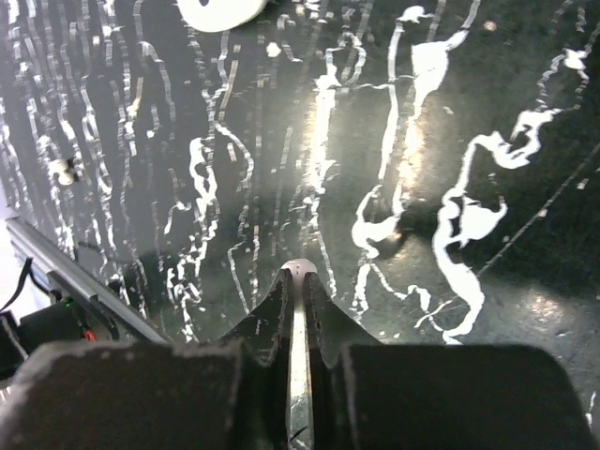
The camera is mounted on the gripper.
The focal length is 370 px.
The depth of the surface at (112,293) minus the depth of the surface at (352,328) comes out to 0.331 metres.
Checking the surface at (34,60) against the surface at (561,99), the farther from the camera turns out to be the surface at (34,60).
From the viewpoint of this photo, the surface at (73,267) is 0.493 metres away.
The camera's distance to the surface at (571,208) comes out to 0.122 metres.
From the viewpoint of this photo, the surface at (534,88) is 0.119 metres away.
